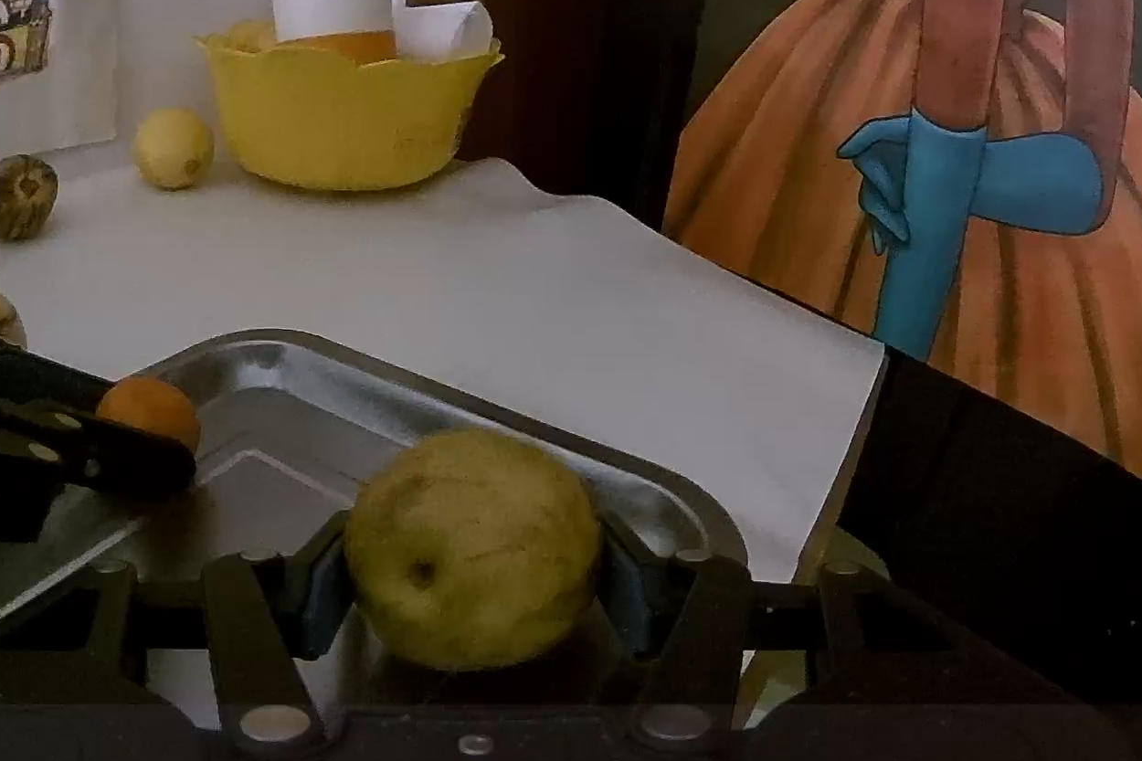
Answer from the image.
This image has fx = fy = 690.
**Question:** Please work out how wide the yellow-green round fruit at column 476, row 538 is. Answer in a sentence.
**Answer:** The width of the yellow-green round fruit at column 476, row 538 is 4.3 centimeters.

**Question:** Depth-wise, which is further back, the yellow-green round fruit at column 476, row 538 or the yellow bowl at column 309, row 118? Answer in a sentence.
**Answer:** Of the yellow-green round fruit at column 476, row 538 and the yellow bowl at column 309, row 118, the one farther from the camera is the yellow bowl.

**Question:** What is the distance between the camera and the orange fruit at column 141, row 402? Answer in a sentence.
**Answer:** By my estimate, the orange fruit at column 141, row 402 is 17.9 centimeters from the camera.

